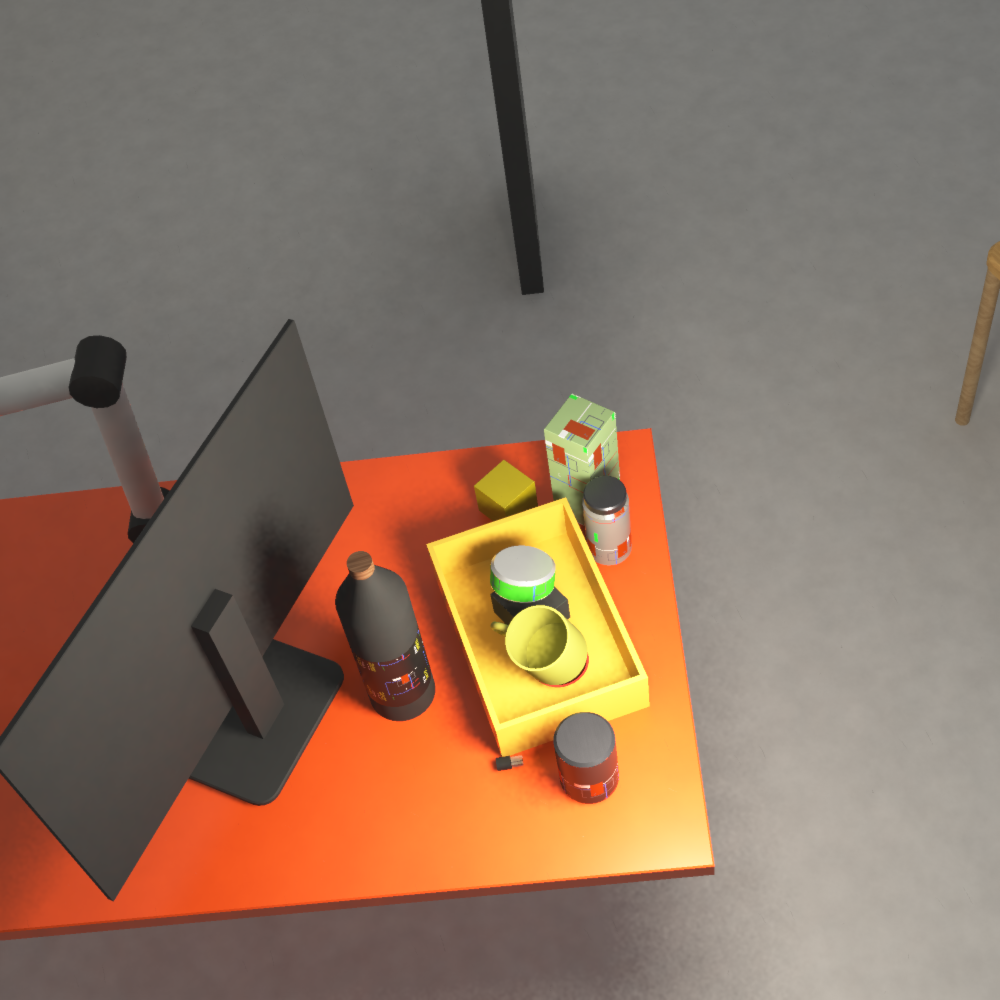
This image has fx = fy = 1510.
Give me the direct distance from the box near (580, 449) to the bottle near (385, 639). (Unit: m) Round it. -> about 0.4 m
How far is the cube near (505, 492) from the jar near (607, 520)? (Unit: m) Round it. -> about 0.2 m
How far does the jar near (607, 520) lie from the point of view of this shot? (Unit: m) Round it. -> about 2.0 m
